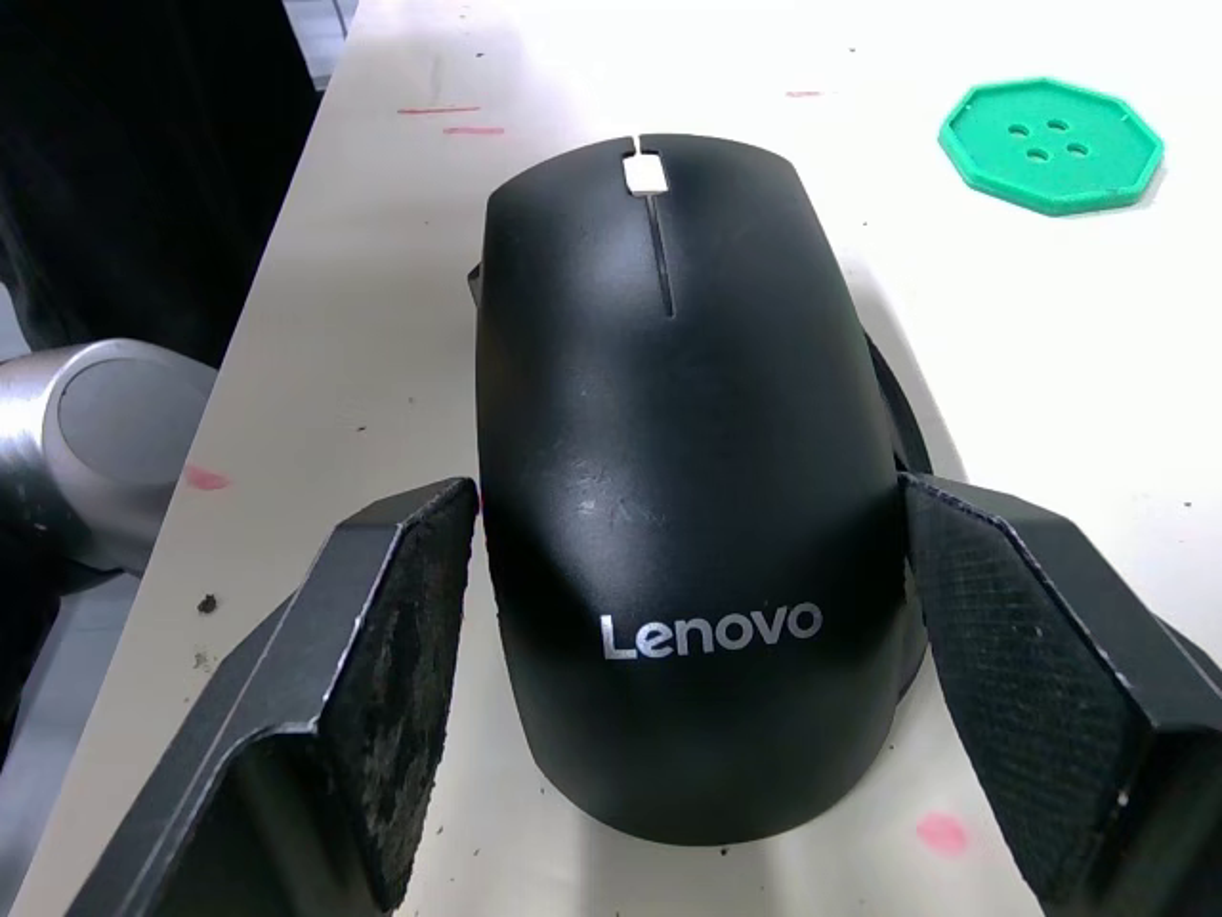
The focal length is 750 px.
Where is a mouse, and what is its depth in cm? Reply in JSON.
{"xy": [711, 616], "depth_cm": 9.0}
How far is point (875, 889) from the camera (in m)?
0.091
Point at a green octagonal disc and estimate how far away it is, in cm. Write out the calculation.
Pixel: (1054, 148)
Edge pixels: (951, 112), (1150, 179)
Size in the image = √((1150 − 951)² + (179 − 112)²) = 210 px
True size ≈ 4.6 cm
Distance from the camera = focal length × true size ÷ size in the image = 750 × 4.6 ÷ 210 = 16.4 cm
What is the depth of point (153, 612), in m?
0.116
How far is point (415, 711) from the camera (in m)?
0.077
